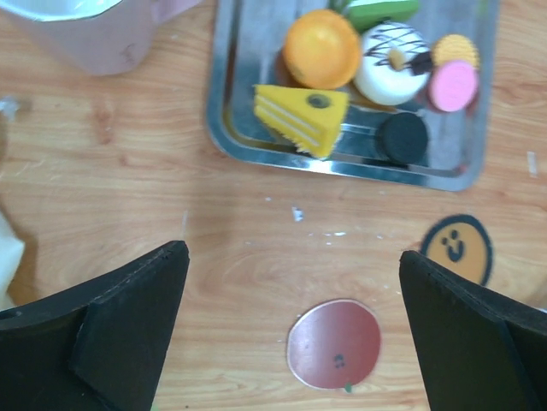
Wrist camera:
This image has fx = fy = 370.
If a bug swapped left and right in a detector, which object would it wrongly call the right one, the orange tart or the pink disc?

The orange tart.

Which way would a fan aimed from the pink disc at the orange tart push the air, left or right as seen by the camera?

Left.

